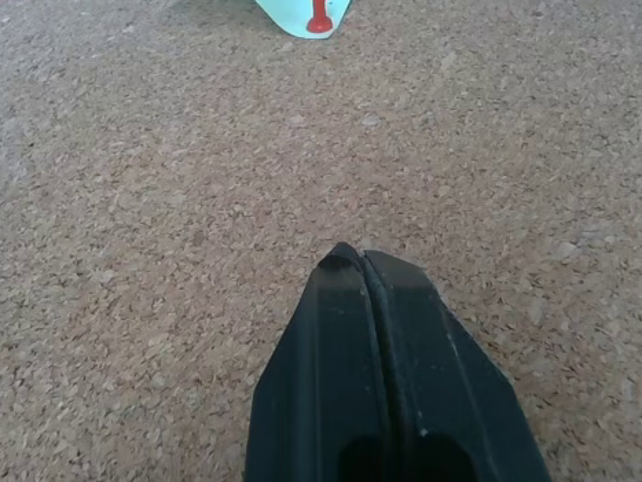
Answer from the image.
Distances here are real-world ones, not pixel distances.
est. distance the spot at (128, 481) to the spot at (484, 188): 0.090 m
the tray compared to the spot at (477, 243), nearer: no tray in view
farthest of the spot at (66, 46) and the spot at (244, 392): the spot at (66, 46)
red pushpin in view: yes
